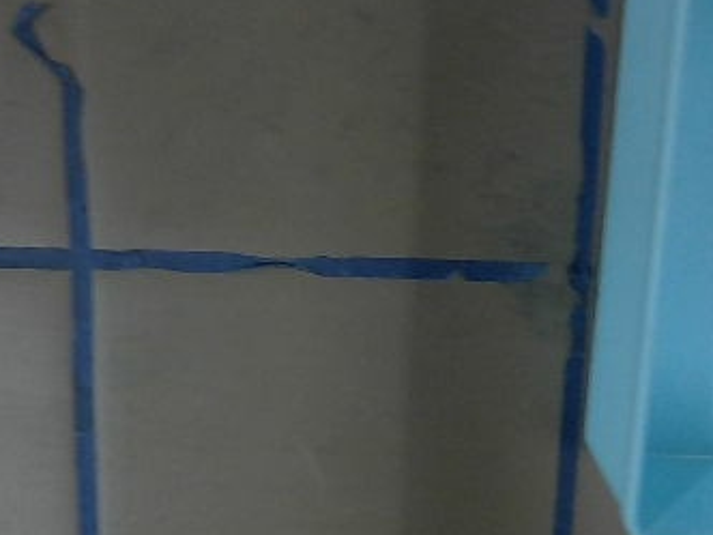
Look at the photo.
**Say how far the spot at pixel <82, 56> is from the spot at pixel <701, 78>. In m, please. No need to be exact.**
Approximately 0.29 meters.

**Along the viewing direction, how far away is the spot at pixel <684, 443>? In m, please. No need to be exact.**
It's roughly 0.49 meters from the lens.

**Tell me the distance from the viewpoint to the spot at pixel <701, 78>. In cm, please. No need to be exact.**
The spot at pixel <701, 78> sits about 47 centimeters away.

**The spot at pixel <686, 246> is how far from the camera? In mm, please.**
Approximately 479 millimeters.

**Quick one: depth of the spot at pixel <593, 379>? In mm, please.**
Looks like 468 millimeters.

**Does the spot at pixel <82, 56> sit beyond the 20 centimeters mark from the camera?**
yes

